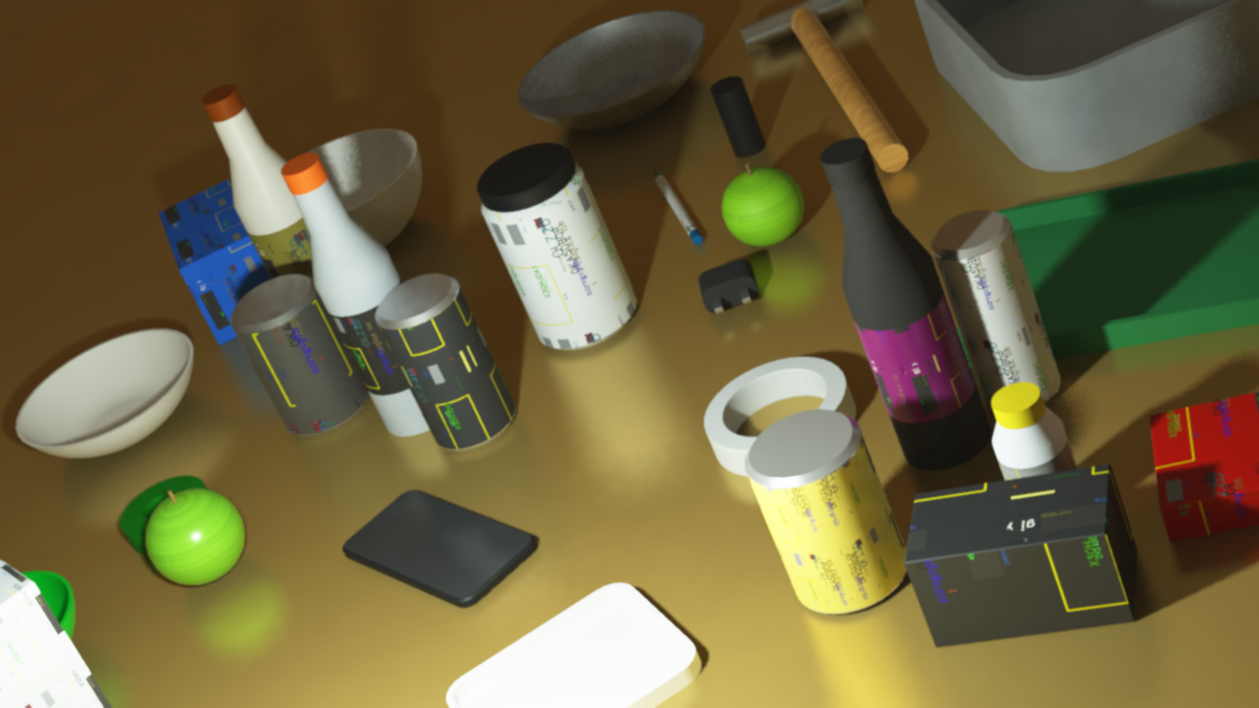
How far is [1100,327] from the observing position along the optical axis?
1620mm

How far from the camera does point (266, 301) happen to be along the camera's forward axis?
187.9cm

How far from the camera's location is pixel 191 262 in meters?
2.055

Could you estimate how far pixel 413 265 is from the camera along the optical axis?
2086mm

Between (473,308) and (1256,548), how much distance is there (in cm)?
76.9

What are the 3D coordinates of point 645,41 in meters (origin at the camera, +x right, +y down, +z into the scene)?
(0.015, -0.289, 2.246)

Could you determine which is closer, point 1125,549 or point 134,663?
point 1125,549

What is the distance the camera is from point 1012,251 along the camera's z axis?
1.547 m

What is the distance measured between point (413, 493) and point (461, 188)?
0.475m

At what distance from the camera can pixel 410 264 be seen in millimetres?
2091

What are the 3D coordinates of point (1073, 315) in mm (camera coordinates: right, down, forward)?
(306, -27, 1672)

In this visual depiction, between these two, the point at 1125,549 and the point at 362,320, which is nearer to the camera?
the point at 1125,549

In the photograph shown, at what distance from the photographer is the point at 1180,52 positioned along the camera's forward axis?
1793 millimetres

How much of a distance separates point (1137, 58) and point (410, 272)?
0.649m

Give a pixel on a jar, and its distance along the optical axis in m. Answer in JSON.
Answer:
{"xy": [556, 246], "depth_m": 1.818}

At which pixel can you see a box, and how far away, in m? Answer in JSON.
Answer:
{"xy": [1023, 557], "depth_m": 1.390}

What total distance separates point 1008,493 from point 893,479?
0.174 meters

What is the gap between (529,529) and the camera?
1697 mm

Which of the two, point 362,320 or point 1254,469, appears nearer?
point 1254,469
